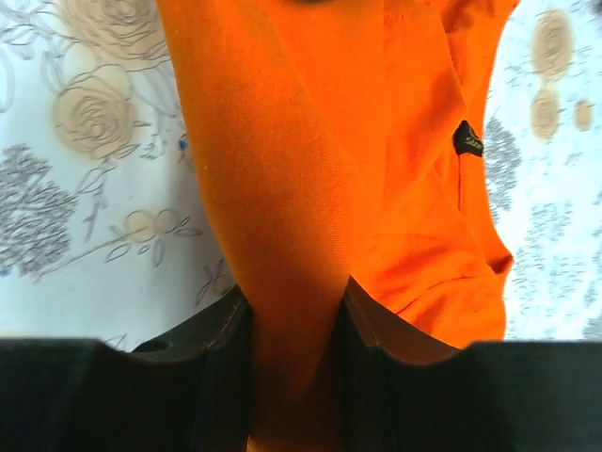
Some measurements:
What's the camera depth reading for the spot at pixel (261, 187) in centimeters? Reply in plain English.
10.5 cm.
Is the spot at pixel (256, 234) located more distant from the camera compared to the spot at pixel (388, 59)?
no
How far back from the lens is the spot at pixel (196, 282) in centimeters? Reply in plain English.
Looks like 15.8 cm.
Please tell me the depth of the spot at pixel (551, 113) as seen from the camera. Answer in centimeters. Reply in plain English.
That's 23.2 cm.
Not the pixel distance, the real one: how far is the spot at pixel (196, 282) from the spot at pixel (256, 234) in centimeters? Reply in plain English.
6.5 cm or so.
